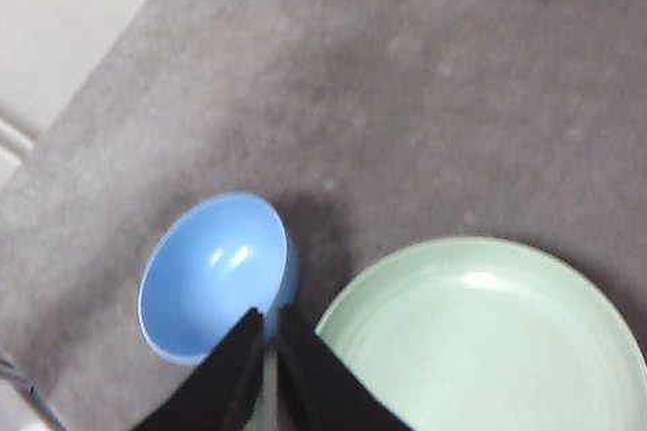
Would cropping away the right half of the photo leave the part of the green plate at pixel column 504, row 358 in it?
no
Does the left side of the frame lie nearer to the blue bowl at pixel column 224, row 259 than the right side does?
yes
